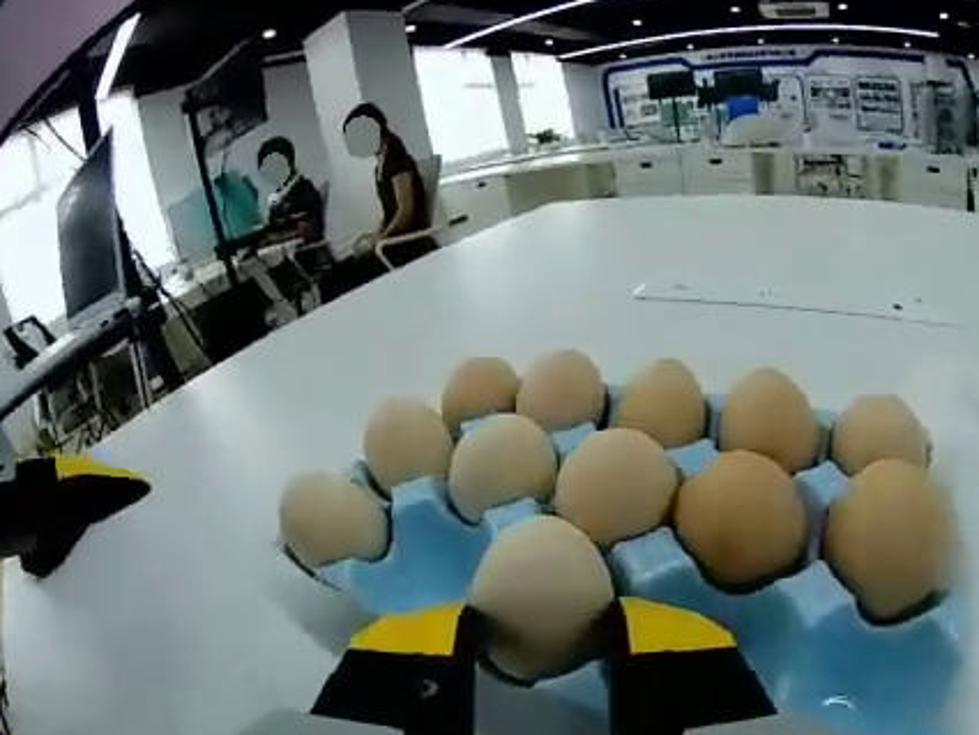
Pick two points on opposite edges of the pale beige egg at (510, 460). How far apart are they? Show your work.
Physical size ≈ 4.0 cm
Endpoints: (449, 477), (554, 448)
Size in pixels = √((554 − 449)² + (477 − 448)²) = 109 px
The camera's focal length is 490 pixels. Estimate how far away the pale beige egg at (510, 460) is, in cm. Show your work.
Depth = focal length × physical size / size in pixels = 490 × 4.0 / 109 = 18.0 cm
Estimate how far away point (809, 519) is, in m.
0.13
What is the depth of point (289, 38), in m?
3.51
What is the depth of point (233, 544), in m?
0.22
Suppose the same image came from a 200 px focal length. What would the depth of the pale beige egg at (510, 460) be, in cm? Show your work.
Depth = focal length × physical size / size in pixels = 200 × 4.0 / 109 = 7.3 cm
